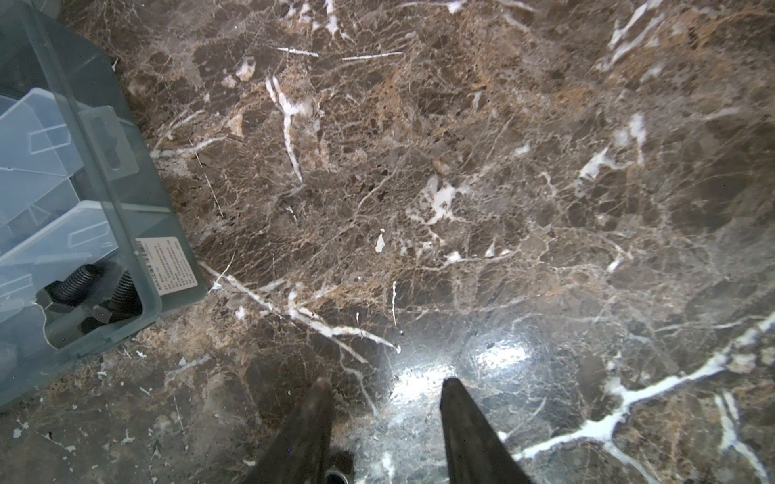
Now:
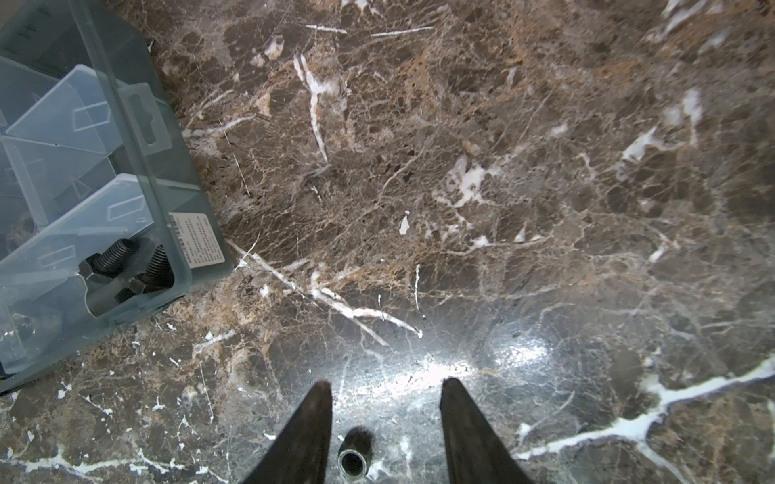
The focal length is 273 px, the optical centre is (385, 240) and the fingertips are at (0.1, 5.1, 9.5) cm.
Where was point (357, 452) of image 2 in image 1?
[339, 472]
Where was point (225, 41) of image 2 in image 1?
[195, 62]
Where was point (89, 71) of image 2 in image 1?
[47, 95]
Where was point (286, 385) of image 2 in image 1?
[265, 408]
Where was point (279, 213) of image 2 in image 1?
[253, 234]
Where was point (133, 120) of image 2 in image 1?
[96, 144]
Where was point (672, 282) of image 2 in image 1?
[628, 290]
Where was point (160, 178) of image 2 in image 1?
[126, 203]
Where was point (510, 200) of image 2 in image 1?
[480, 217]
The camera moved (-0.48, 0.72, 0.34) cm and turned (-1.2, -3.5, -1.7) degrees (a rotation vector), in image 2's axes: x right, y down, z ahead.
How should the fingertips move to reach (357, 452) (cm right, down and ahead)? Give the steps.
Same point in image 1: (339, 472)
Lens distortion: small
With the camera's turn undone = (339, 472) rotated by (1.2, 3.5, 1.7) degrees = (350, 459)
Disparity in x = 350 - 357 = -7 px, too small to triangulate
Estimated depth ≈ 18.0 cm
Right of the camera ≈ -1.9 cm
Down from the camera ≈ 13.1 cm
From the fingertips = (right, down, depth) - fingertips = (-1.9, 13.1, 18.0) - (0.1, 5.1, 9.5) = (-2.0, 8.0, 8.5) cm
Between the fingers? no
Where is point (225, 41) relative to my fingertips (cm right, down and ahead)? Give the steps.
Same point in image 1: (195, 62)
Lens distortion: small, but non-square pixels can throw off triangulation
Estimated depth ≈ 19.8 cm
Right of the camera ≈ -11.7 cm
Down from the camera ≈ -13.5 cm
From the fingertips = (right, down, depth) - fingertips = (-11.7, -13.5, 19.8) - (0.1, 5.1, 9.5) = (-11.8, -18.6, 10.3) cm
Between the fingers? no
